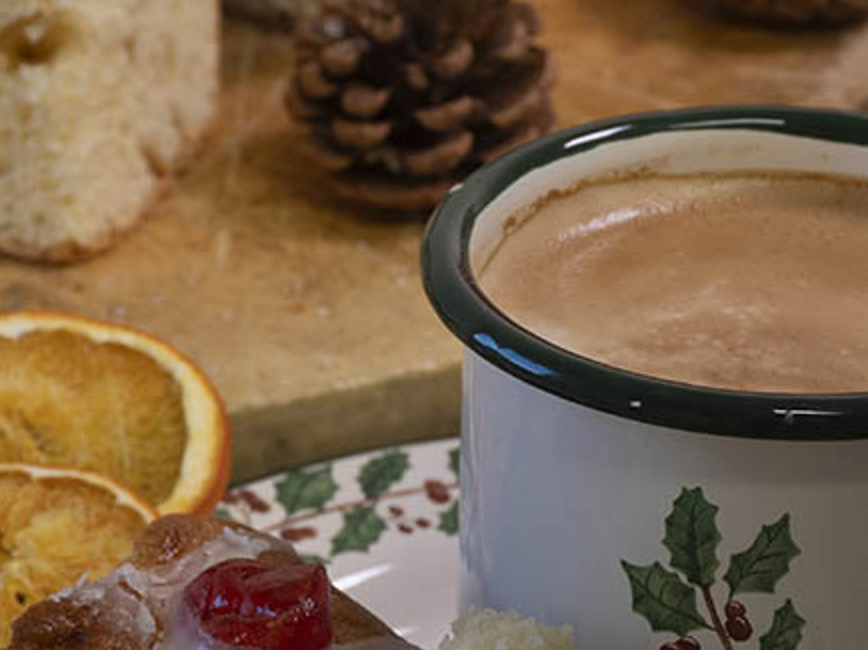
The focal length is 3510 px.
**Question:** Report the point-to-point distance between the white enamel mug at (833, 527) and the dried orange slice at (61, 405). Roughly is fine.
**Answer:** 16 cm

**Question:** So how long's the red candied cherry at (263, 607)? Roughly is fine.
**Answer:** 2 cm

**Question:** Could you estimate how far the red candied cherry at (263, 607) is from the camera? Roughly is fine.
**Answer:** 44 cm

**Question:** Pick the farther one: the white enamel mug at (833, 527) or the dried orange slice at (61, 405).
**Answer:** the dried orange slice

